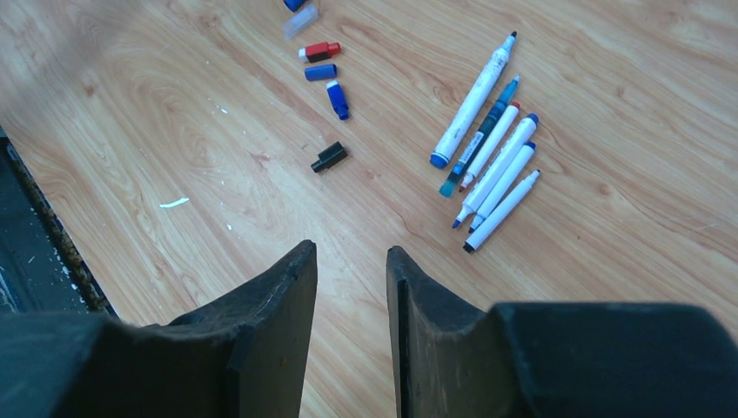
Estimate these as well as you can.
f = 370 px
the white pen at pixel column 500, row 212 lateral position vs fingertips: Right: 4.3 inches.
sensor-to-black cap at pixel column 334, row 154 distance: 12.9 inches.
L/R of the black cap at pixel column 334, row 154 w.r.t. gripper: Left.
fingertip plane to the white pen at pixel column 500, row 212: 3.8 inches.
